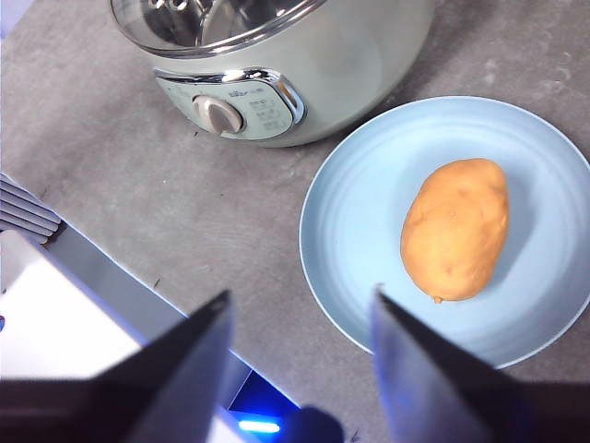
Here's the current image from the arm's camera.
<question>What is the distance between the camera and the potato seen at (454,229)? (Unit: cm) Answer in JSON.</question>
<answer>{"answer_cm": 24.4}</answer>
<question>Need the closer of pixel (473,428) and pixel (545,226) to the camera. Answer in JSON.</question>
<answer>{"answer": "pixel (473,428)"}</answer>
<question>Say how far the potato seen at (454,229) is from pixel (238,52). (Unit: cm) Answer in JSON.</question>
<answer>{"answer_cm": 17.2}</answer>
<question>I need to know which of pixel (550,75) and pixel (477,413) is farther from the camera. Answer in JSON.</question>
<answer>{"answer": "pixel (550,75)"}</answer>
